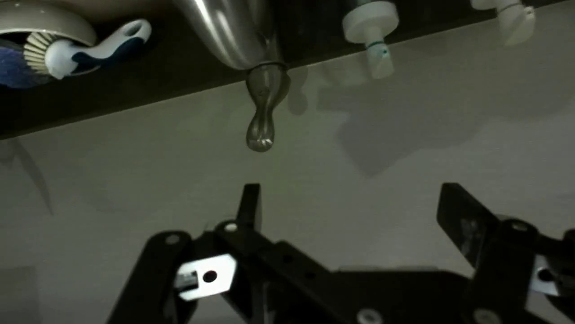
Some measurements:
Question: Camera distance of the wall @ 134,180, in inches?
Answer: The camera is 19.5 in from the wall @ 134,180.

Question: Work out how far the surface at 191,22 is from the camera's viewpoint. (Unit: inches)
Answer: Looks like 7.3 in.

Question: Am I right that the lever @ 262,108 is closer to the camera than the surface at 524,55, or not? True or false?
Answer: true

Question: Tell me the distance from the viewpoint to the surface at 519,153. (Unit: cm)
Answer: Its depth is about 38.9 cm.

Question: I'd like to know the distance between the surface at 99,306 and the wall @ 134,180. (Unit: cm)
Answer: Straight line: 18.9 cm.

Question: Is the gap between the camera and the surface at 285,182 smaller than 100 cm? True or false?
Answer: true

